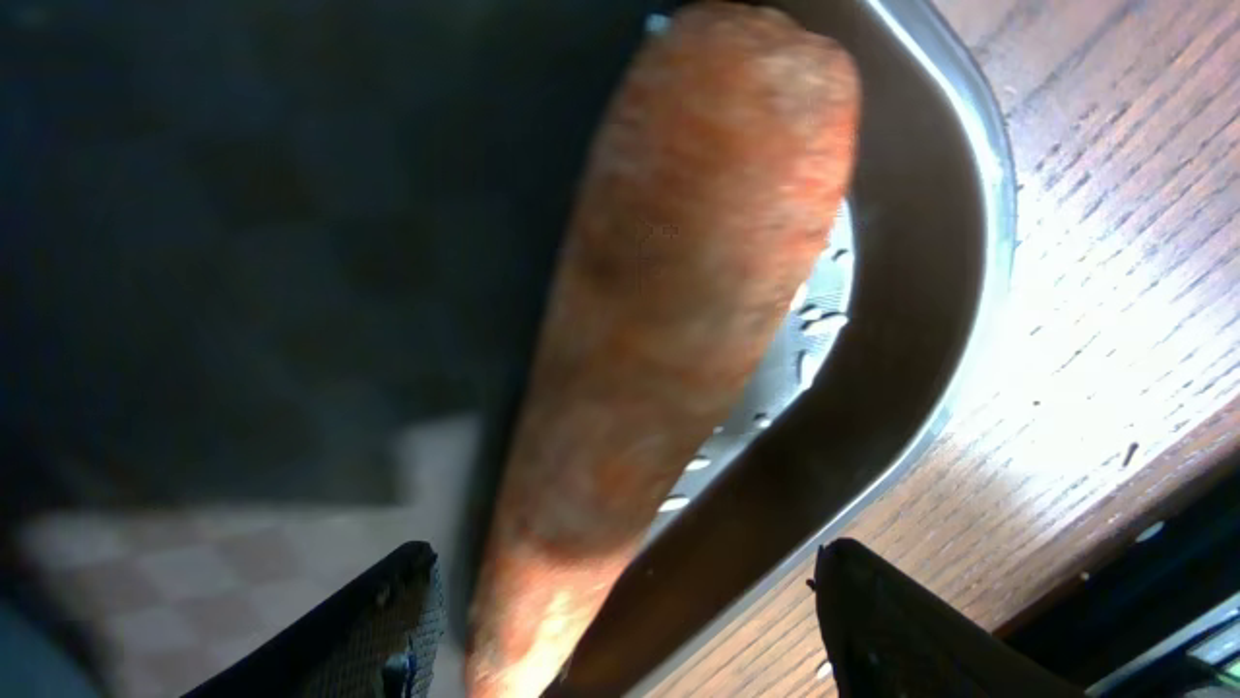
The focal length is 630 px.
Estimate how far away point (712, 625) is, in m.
0.112
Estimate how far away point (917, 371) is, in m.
0.091
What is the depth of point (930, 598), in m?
0.073
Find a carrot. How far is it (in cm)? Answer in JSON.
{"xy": [721, 154], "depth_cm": 6.0}
